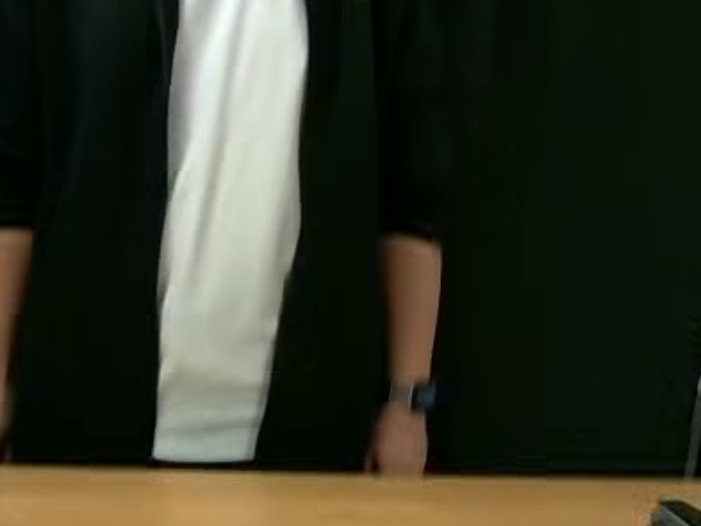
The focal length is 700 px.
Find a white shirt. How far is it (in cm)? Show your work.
Pixel: (222, 163)
Edges: (168, 173), (298, 176)
Size in pixels = √((298 - 168)² + (176 - 173)²) = 130 px
Physical size ≈ 13.1 cm
Distance = focal length × physical size / size in pixels = 700 × 13.1 / 130 = 70.5 cm
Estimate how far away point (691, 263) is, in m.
1.04
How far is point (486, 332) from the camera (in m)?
1.01
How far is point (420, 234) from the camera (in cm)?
78.6
